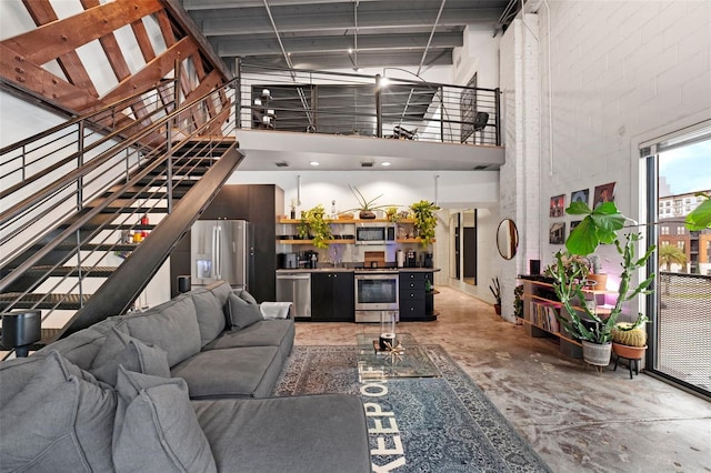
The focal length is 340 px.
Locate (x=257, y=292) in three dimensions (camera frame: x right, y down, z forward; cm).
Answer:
(-171, 98, 593)

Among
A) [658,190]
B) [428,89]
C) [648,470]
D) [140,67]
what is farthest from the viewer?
[428,89]

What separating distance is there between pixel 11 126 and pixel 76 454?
332cm

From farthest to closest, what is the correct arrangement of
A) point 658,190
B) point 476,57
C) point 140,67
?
point 476,57, point 140,67, point 658,190

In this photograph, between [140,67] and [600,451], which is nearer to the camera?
[600,451]

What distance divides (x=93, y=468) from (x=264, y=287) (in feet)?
15.7

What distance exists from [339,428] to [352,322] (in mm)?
4295

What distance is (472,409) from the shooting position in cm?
270

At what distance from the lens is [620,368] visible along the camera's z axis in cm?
365

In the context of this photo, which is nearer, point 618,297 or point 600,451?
point 600,451

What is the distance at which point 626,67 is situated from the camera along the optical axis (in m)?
3.68

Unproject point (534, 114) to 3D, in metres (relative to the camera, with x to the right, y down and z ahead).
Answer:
(2.81, -1.91, 5.34)

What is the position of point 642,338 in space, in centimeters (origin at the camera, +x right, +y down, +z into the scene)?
(285, 101, 338)

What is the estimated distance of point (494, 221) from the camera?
6816 millimetres

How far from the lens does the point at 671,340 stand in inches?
131

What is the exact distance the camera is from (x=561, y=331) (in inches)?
161

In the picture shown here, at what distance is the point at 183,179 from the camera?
3.89 meters

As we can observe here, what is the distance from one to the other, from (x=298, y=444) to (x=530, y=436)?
69.6 inches

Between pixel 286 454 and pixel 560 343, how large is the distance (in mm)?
4028

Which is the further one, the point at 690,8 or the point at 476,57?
the point at 476,57

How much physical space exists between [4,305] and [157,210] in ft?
4.05

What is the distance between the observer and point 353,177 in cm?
655

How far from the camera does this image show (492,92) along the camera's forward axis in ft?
21.2
